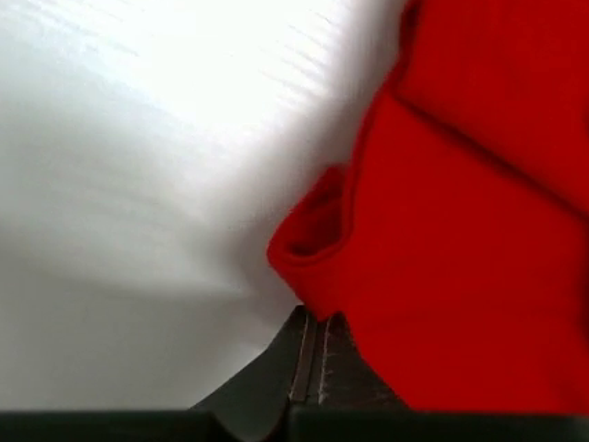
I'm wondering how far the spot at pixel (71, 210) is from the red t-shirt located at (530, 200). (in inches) roughly 5.9 inches
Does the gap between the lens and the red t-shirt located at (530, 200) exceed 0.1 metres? yes
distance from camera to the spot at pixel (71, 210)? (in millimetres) roughly 148 millimetres
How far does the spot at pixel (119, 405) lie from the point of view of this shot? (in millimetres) roughly 164 millimetres
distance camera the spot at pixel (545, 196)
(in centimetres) roughly 19.0 centimetres
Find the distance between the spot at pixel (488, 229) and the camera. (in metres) roughly 0.185 metres
